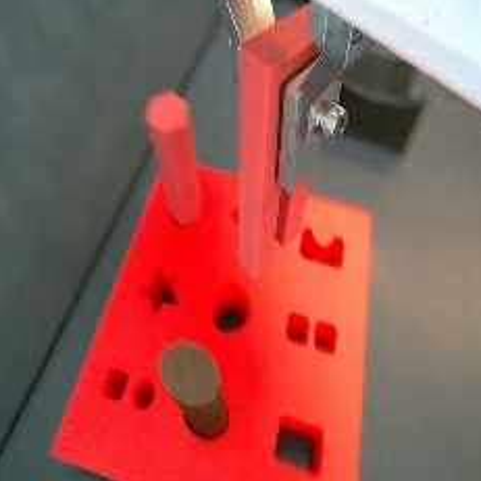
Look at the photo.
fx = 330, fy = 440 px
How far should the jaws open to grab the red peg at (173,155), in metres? 0.031 m
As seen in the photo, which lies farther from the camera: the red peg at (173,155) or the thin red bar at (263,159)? the red peg
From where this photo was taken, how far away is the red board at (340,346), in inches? 11.1 in
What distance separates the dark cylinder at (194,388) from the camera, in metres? 0.172 m
